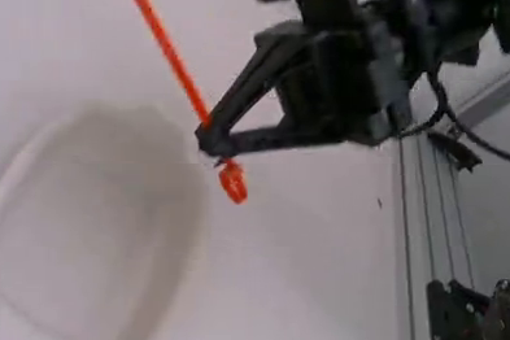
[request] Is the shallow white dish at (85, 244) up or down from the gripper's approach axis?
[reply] down
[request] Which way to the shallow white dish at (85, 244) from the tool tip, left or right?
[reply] left
